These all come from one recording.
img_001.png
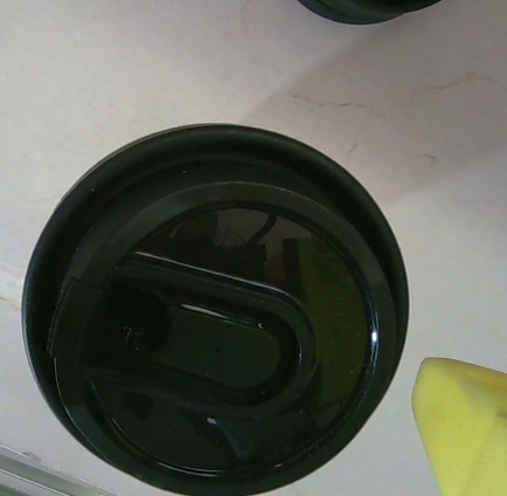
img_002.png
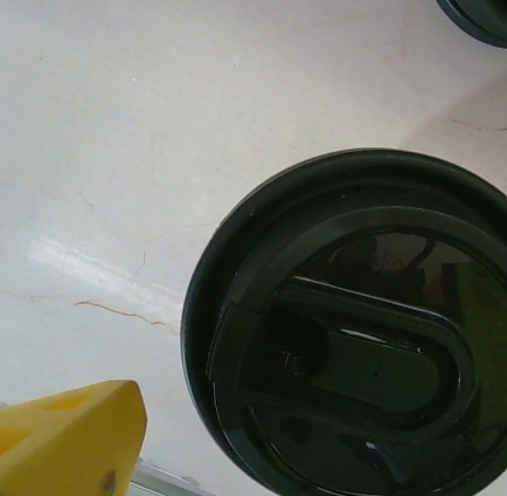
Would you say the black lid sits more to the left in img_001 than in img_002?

Yes

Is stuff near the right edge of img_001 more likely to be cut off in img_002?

Yes

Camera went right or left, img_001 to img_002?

Left

